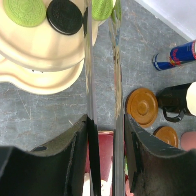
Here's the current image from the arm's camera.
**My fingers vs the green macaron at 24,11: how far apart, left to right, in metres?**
0.095 metres left.

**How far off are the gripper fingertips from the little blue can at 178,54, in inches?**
12.9 inches.

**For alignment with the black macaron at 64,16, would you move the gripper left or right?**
Left.

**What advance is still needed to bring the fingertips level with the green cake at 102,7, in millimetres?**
120 millimetres.

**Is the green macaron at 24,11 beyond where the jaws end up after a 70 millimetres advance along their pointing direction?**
Yes.

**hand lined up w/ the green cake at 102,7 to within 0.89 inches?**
No.

